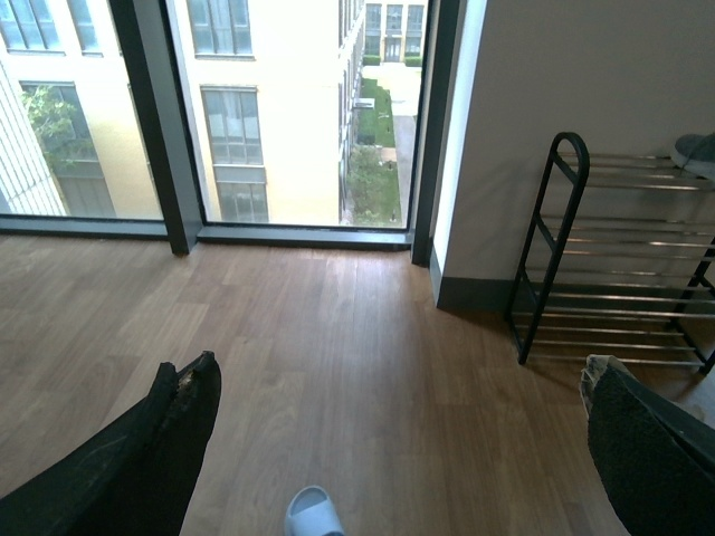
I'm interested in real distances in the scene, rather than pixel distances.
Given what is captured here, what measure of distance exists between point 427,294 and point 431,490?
1.867ft

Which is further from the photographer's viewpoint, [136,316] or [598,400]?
[136,316]

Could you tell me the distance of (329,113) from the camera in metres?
1.370

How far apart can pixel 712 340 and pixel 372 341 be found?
0.822m

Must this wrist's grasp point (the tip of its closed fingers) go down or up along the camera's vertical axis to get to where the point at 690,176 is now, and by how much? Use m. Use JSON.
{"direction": "up", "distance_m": 0.216}

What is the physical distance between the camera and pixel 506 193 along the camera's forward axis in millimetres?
985

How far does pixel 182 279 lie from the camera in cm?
125.9

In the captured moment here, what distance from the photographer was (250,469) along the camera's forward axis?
2.543 feet

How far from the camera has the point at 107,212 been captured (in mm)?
1591

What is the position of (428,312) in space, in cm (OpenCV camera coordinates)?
(18.4, 9.8, 115.2)

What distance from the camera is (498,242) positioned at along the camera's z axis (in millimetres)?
1058

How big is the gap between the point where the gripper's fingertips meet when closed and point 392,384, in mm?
868

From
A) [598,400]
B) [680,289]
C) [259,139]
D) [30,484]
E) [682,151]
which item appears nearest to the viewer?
[30,484]

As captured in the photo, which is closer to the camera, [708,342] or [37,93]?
[708,342]

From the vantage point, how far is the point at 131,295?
1.194 m

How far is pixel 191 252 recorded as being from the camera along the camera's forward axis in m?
1.386

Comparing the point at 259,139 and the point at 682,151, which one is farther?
the point at 259,139

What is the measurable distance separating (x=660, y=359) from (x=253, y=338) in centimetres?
95.2

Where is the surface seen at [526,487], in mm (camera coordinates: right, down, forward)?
(290, 365, 757)

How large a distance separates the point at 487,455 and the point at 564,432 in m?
0.167

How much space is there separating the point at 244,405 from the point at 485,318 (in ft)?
2.035

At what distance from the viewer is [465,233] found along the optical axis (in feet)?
3.481

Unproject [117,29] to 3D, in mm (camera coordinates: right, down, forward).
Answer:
(-614, -628, 1134)

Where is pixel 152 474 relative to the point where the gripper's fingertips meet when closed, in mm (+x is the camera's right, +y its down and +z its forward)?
(-43, 12, -29)

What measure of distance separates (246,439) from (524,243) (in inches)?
29.17

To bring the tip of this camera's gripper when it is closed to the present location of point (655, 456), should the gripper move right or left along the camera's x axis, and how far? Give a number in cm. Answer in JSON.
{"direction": "right", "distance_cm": 4.3}

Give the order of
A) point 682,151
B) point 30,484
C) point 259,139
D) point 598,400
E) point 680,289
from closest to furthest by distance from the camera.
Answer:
point 30,484 → point 598,400 → point 682,151 → point 680,289 → point 259,139
